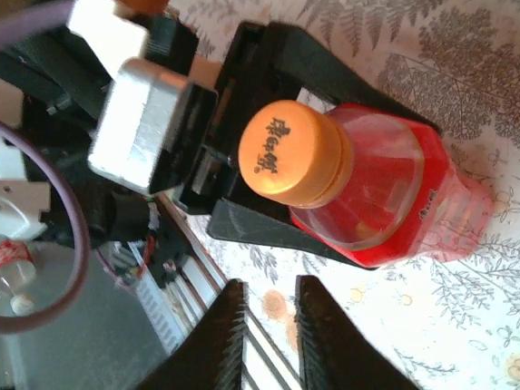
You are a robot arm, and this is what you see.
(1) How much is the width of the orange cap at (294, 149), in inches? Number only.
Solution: 1.3
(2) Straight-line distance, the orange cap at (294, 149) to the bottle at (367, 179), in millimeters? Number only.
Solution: 32
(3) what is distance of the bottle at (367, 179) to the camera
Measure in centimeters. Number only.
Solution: 11.3
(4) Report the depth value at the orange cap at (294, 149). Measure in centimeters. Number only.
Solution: 9.5
